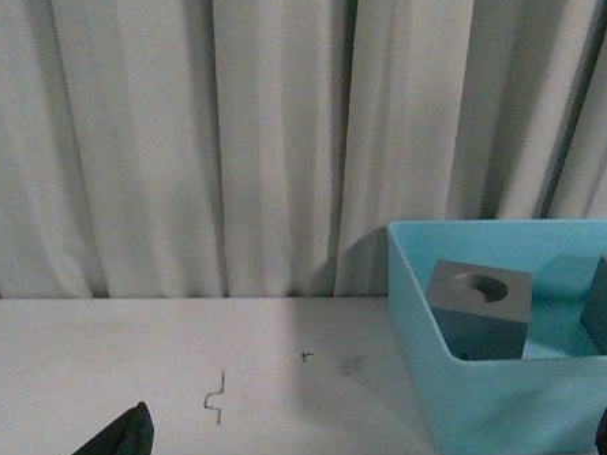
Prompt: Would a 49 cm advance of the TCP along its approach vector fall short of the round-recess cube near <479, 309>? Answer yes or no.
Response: No

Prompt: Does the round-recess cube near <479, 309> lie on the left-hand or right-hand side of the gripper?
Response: Going by the photo, right.

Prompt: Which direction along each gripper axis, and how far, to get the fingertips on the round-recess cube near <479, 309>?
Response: It's 13.1 cm to the right, 16.8 cm down and 31.3 cm forward.

